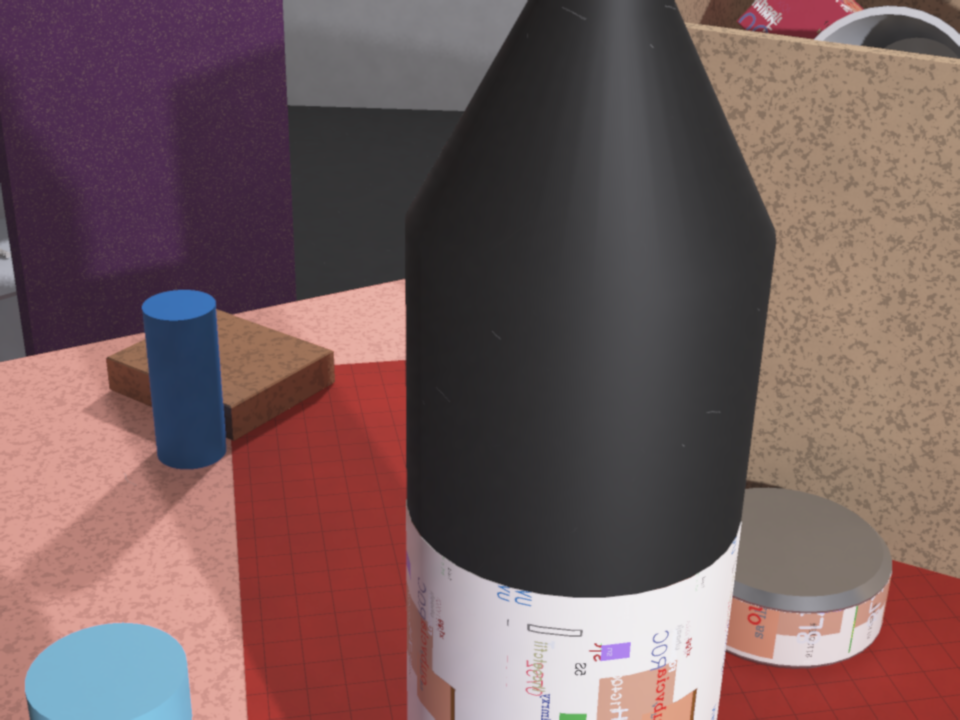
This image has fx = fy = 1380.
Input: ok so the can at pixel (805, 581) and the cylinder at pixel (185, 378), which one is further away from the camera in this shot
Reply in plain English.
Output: Comparing the cylinder at pixel (185, 378) and the can at pixel (805, 581), the more distant object is the cylinder.
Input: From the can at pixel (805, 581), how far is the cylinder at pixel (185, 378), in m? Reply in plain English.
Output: From the can at pixel (805, 581) to the cylinder at pixel (185, 378) it is 0.295 meters.
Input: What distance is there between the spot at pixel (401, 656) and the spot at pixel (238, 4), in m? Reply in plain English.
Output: The Euclidean distance from the spot at pixel (401, 656) to the spot at pixel (238, 4) measures 1.355 meters.
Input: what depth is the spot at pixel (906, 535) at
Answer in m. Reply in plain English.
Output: Looking through the camera, the spot at pixel (906, 535) is about 0.601 meters away.
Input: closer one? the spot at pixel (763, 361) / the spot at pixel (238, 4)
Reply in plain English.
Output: The spot at pixel (763, 361) and the spot at pixel (238, 4) differ in depth, and the closer of them is the spot at pixel (763, 361).
